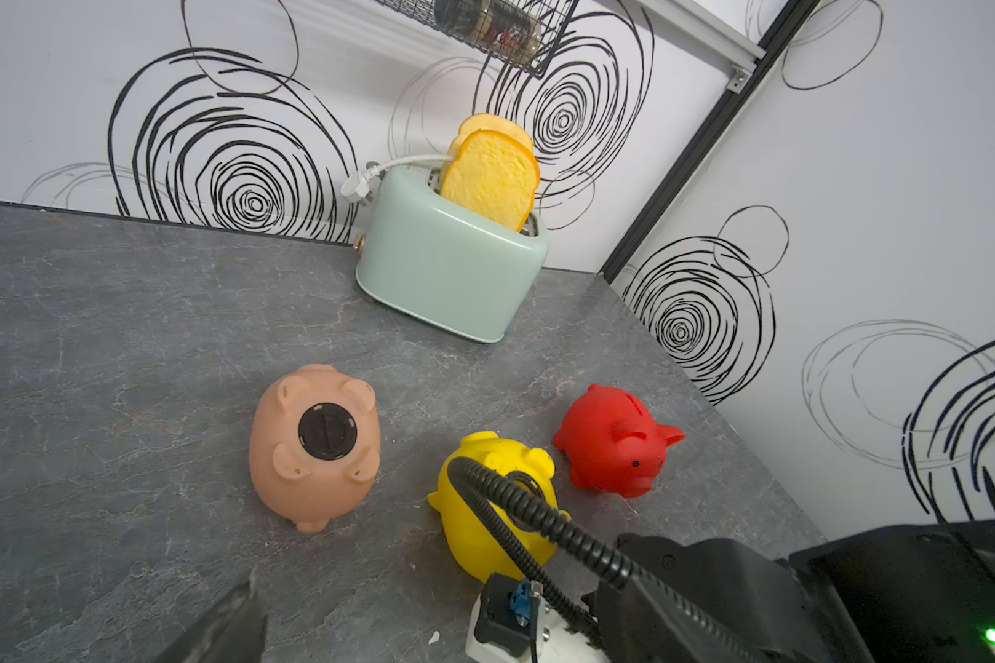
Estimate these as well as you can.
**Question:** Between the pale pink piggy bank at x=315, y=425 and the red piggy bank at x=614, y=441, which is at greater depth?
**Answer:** Of the pale pink piggy bank at x=315, y=425 and the red piggy bank at x=614, y=441, the one sitting further away is the red piggy bank.

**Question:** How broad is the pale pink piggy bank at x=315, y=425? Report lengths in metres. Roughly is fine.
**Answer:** The breadth of the pale pink piggy bank at x=315, y=425 is about 0.10 m.

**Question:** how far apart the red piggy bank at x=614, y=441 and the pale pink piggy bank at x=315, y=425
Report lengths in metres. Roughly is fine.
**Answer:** From the red piggy bank at x=614, y=441 to the pale pink piggy bank at x=315, y=425 it is 0.31 m.

